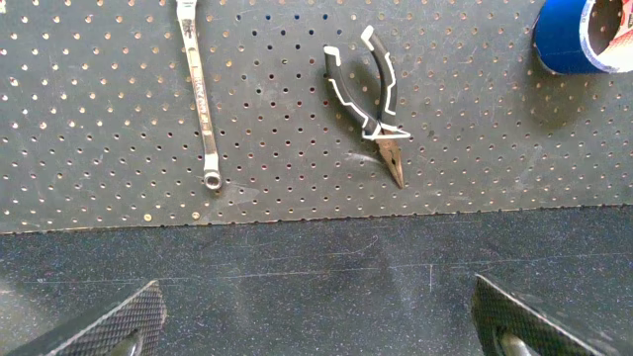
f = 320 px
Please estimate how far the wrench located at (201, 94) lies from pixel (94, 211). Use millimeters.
roughly 177 mm
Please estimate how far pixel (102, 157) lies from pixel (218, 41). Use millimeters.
roughly 165 mm
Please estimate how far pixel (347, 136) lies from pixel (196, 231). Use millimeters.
roughly 190 mm
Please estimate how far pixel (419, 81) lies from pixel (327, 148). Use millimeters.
roughly 112 mm
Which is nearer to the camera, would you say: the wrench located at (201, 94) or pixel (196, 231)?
It looks like the wrench located at (201, 94) is nearer.
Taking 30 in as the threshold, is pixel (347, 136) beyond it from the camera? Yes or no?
no
